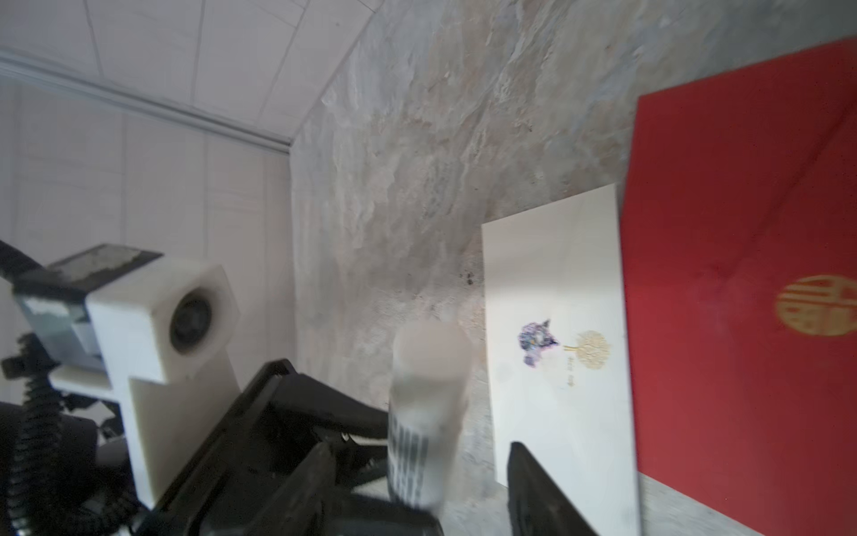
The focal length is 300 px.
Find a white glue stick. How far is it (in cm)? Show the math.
Location: (421, 387)
Opposite edges: (389, 413), (462, 419)
Size in pixels = sqrt((462 - 389)^2 + (419 - 413)^2) = 73 px
Actual size ≈ 2.1 cm
Depth = focal length * actual size / size in pixels = 300 * 2.1 / 73 = 8.6 cm
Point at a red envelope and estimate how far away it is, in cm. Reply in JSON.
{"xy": [739, 213], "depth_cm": 15.7}
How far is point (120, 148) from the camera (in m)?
0.589
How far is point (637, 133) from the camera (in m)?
0.193
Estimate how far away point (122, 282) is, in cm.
9.0
